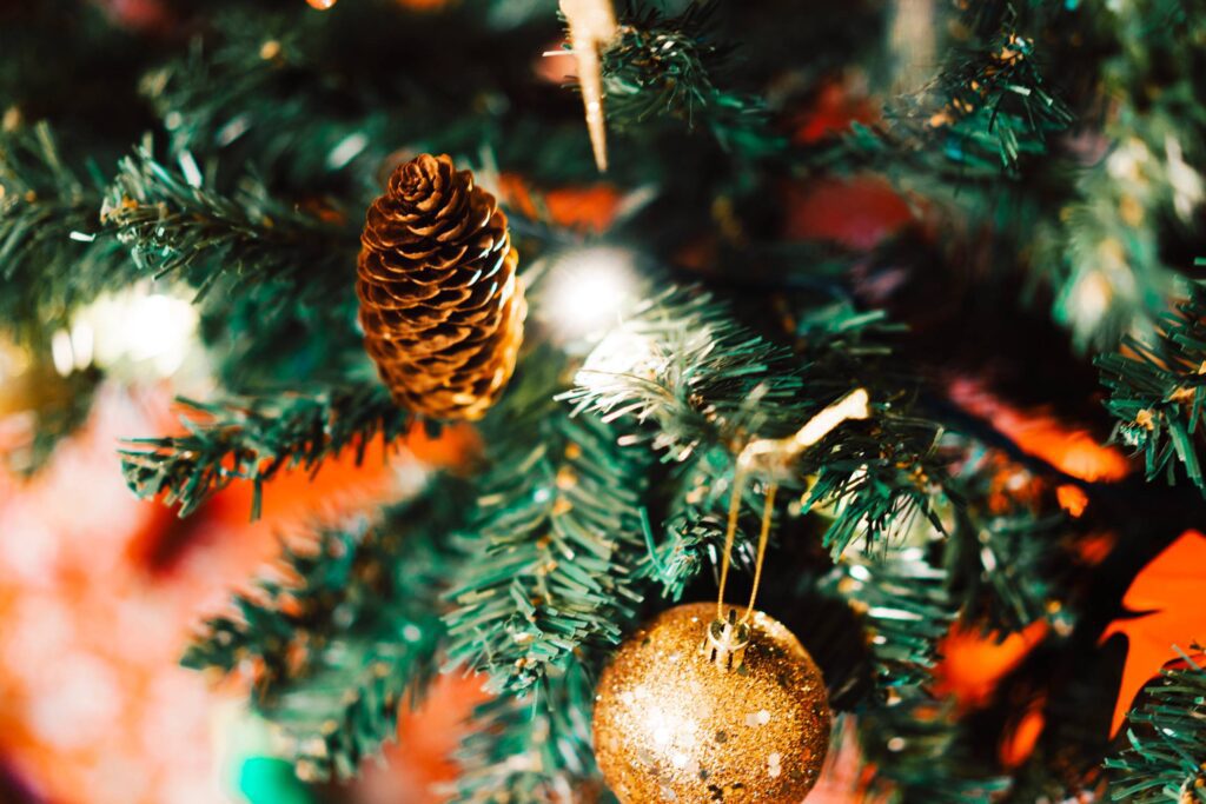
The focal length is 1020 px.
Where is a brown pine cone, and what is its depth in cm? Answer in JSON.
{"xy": [441, 291], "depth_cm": 25.3}
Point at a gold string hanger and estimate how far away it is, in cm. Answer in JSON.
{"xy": [770, 463], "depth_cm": 21.9}
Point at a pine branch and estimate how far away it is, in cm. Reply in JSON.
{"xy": [767, 402], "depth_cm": 24.5}
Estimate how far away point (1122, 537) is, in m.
0.30
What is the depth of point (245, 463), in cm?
28.1
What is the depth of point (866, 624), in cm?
27.8
